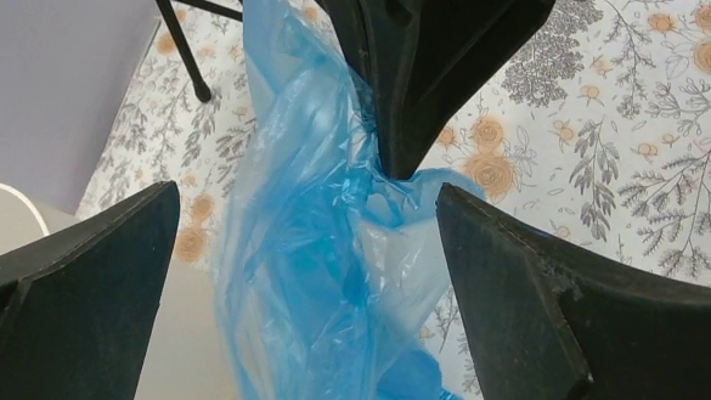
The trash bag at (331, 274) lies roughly 1.7 in from the fingertips.
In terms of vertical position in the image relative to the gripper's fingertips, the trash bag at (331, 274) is further down.
